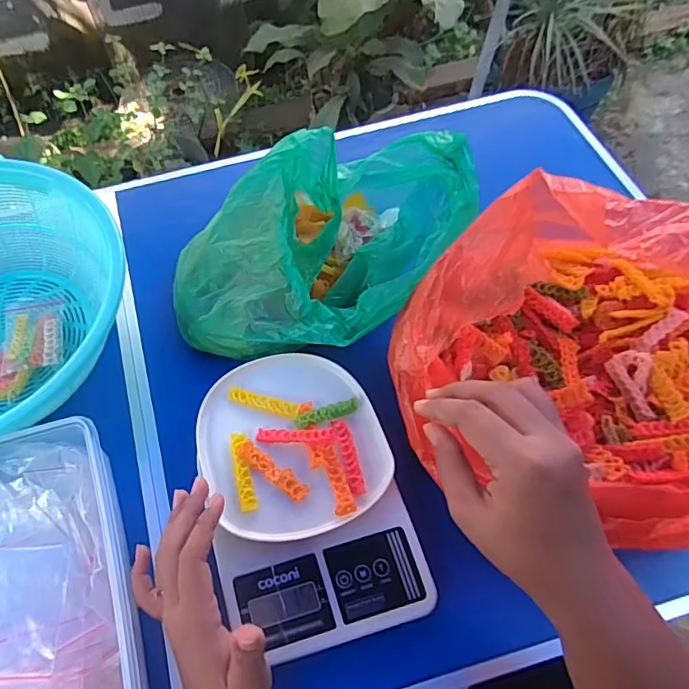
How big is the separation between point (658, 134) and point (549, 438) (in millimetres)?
1863

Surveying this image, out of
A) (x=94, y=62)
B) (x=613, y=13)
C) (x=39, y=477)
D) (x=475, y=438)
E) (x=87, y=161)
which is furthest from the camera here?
(x=94, y=62)

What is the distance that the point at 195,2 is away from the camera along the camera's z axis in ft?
5.13

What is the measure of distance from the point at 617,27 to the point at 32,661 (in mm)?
1682

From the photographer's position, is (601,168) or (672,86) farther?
(672,86)

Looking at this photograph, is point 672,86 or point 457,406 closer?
point 457,406

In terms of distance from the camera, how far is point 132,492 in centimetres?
42.7

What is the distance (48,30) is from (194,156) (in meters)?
0.69

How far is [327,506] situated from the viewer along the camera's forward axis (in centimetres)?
40.2

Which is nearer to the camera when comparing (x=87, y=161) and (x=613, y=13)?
(x=87, y=161)

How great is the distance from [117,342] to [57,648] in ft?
0.93

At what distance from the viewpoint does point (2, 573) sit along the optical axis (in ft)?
1.10

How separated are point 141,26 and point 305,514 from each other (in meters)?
1.76

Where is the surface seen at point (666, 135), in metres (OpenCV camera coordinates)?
(0.984, -0.647, 1.781)

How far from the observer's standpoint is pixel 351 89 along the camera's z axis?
142.5cm

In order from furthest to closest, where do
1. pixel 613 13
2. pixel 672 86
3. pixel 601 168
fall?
pixel 672 86 > pixel 613 13 > pixel 601 168

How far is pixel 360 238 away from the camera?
0.53m

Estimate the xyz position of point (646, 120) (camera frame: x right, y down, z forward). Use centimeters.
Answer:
(94.6, -71.4, 181.8)

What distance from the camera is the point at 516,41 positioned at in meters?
1.38

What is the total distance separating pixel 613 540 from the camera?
38.0 centimetres

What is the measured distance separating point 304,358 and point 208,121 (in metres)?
1.30

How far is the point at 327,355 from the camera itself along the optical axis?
465mm

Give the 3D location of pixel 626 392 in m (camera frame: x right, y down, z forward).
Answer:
(0.219, 0.041, 0.442)
